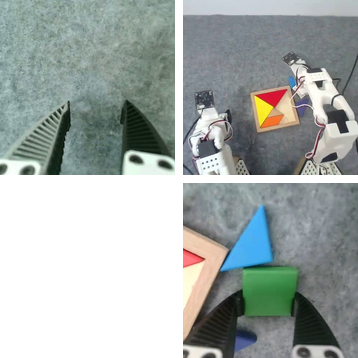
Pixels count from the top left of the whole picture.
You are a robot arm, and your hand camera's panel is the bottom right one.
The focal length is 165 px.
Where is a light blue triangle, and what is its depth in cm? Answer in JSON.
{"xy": [250, 247], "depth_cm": 10.3}
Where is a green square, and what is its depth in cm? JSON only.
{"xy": [270, 290], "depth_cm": 11.0}
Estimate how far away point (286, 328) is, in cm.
13.2
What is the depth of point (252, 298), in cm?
11.1
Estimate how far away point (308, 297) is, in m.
0.125
